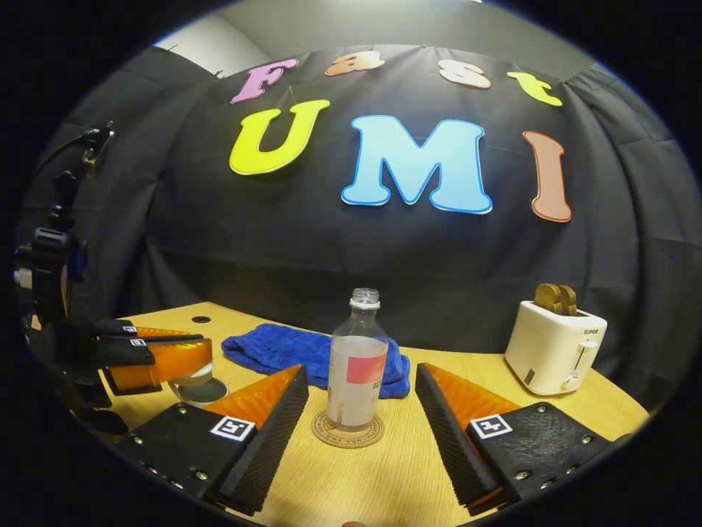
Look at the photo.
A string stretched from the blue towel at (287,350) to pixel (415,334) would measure 313 mm.
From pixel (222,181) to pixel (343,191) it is 452 mm.
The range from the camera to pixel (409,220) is 537 mm.
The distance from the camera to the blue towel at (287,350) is 391 mm.
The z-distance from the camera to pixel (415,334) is 535 mm.
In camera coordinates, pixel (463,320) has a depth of 500 mm.
